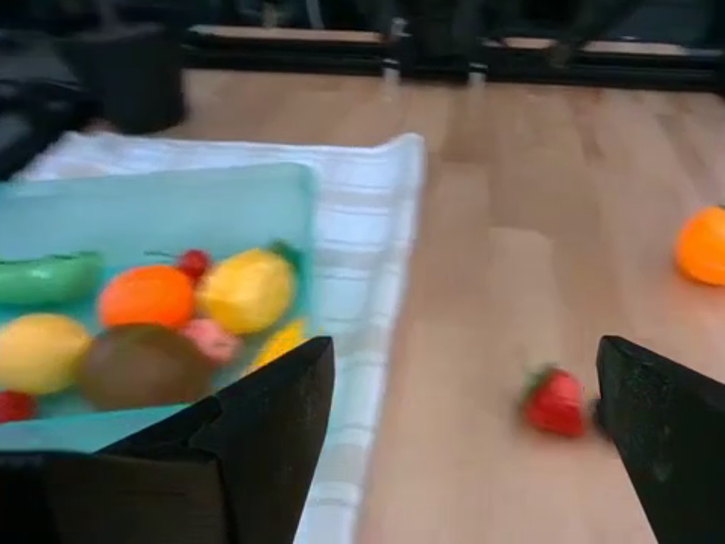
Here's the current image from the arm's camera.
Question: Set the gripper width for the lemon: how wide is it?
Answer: About 0.05 m

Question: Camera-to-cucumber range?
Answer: About 0.30 m

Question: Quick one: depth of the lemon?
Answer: About 0.27 m

